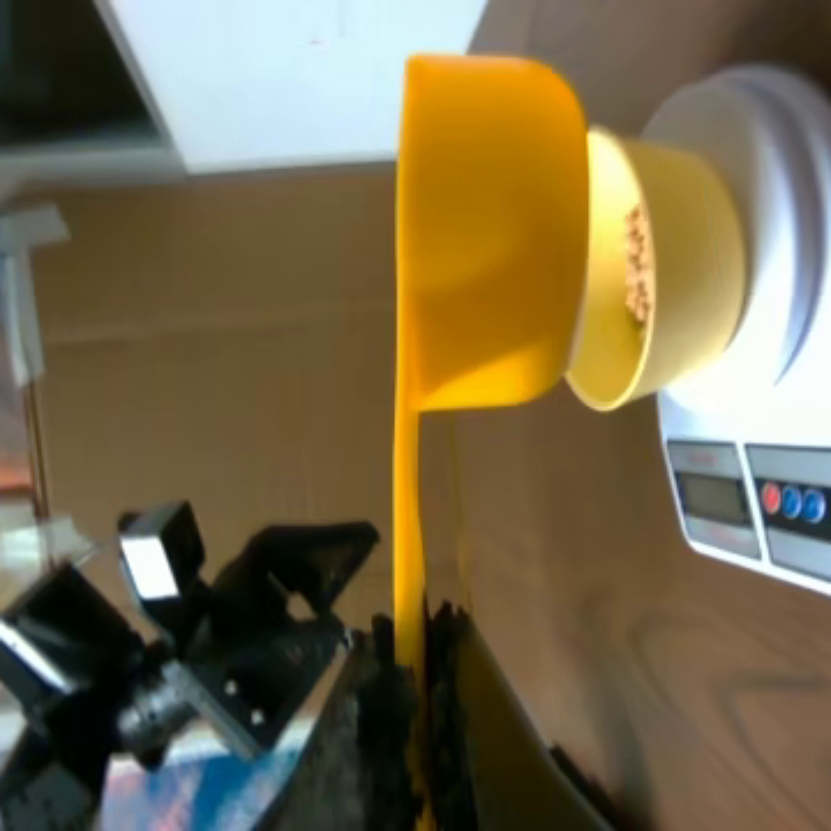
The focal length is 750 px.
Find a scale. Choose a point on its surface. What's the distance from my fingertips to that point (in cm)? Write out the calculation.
Where the fingertips would meet: pixel (395, 686), depth: about 9.5 cm
Scale: pixel (790, 492), depth: about 30.7 cm
Forward = object depth - fingertip depth = 30.7 - 9.5 = 21.2 cm
Right of the fingertips: about 16.2 cm
Down from the fingertips: about -0.1 cm
Straight-line distance = sqrt(forward^2 + right^2 + down^2) = sqrt(21.2^2 + 16.2^2 + (-0.1)^2) = 26.7 cm
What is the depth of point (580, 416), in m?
0.59
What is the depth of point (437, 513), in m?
1.11
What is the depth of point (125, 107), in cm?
102.2
